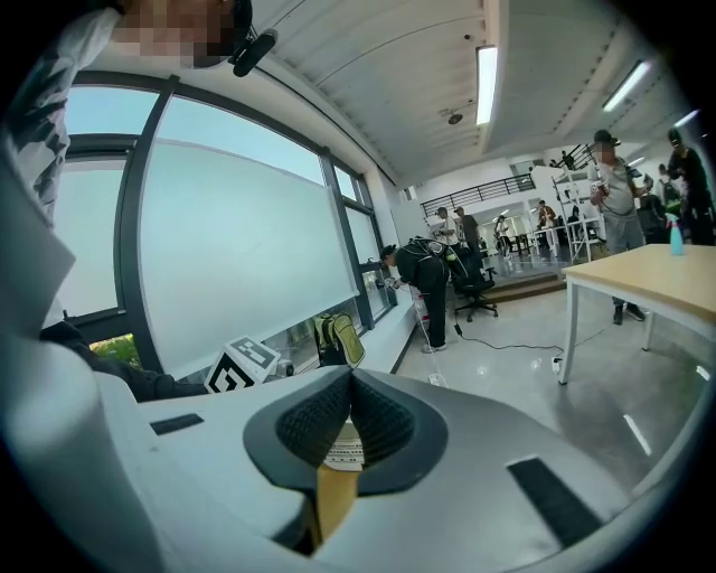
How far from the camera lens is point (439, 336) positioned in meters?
1.652

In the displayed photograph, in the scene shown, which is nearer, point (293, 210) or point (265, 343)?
point (265, 343)

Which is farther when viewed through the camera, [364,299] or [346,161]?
[346,161]

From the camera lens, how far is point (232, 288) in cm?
79.1

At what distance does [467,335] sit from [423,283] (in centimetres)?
82.9

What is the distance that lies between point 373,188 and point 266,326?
2432 mm

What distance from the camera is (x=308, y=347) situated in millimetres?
1266

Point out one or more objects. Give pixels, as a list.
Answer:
- white printed slip [342,451]

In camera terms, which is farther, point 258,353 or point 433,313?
point 433,313

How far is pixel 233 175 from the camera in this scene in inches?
33.04

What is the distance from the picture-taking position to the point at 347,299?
1.612 m

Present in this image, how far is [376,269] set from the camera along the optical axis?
2.259m

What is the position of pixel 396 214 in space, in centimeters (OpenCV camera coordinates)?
(61.8, -106.0, 233.5)

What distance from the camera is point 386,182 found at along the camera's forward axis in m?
2.604

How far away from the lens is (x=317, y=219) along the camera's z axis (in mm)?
1475

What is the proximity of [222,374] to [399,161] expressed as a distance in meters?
3.599

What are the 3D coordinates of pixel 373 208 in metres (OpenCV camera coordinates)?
(0.283, -1.192, 2.448)

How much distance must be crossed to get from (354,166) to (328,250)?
1.610m
